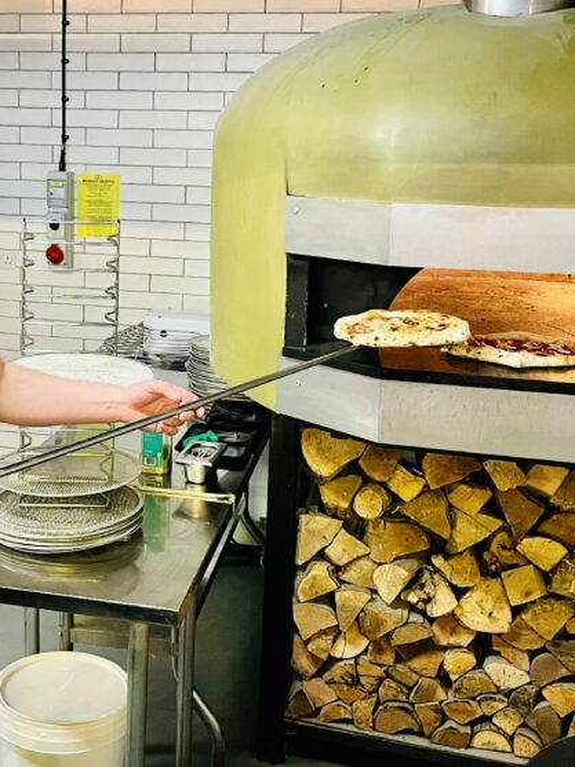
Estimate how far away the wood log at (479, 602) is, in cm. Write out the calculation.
Edge pixels: (454, 609), (511, 609)
True size ≈ 16.6 cm
Size in pixels = 511 - 454 = 57 px
Focal length ≈ 960 px
Distance = focal length * true size / size in pixels = 960 * 16.6 / 57 = 279.6 cm
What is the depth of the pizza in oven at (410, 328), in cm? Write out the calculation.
Edge pixels: (333, 328), (470, 328)
True size ≈ 34.1 cm
Size in pixels = 470 - 333 = 137 px
Distance = focal length * true size / size in pixels = 960 * 34.1 / 137 = 238.9 cm
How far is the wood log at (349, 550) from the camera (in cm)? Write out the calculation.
Edge pixels: (338, 531), (368, 554)
True size ≈ 11.2 cm
Size in pixels = sqrt((368 - 338)^2 + (554 - 531)^2) = 38 px
Distance = focal length * true size / size in pixels = 960 * 11.2 / 38 = 282.9 cm
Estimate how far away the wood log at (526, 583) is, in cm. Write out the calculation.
Edge pixels: (504, 591), (543, 578)
True size ≈ 11.6 cm
Size in pixels = sqrt((543 - 504)^2 + (591 - 578)^2) = 41 px
Distance = focal length * true size / size in pixels = 960 * 11.6 / 41 = 271.6 cm
